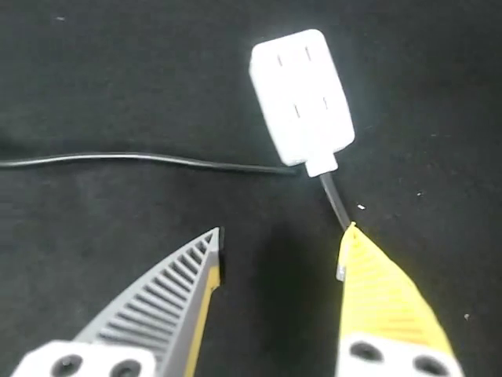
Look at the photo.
The white plug — how wide is it in reality? Answer: 3.1 centimetres
Need the white plug's length. Answer: 5.4 centimetres
